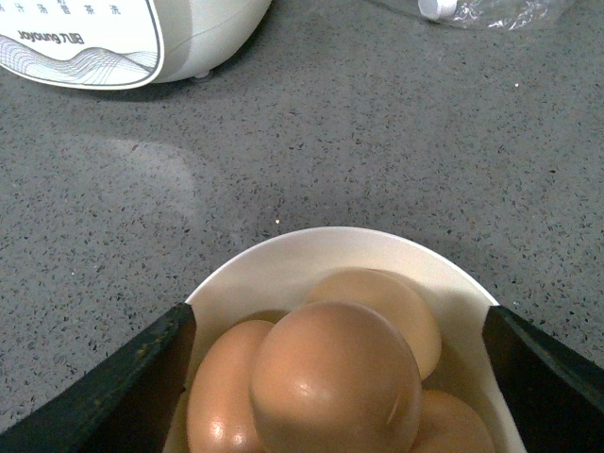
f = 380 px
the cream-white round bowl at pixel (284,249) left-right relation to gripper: Left
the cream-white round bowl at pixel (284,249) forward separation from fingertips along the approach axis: 4 centimeters
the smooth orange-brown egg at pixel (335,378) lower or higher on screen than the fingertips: Lower
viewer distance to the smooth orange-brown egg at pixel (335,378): 8 centimeters
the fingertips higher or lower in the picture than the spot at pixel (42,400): Higher
